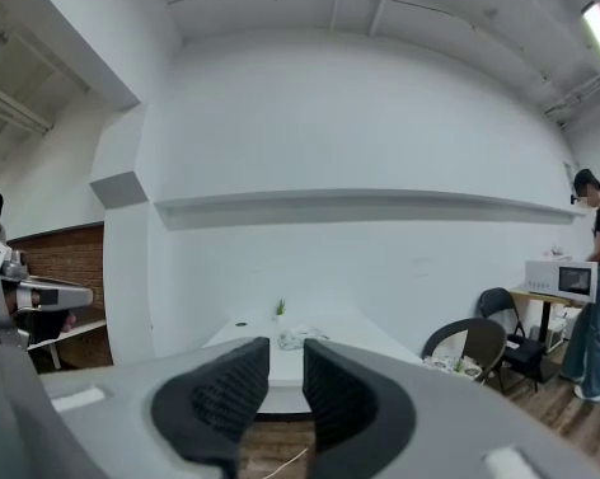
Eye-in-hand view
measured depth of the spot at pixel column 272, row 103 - 108.7 cm.
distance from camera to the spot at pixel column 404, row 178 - 106.9 cm.
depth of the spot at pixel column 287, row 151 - 104.7 cm.
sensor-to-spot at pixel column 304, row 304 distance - 111.9 cm.
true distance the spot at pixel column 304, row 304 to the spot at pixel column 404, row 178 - 97.4 cm.
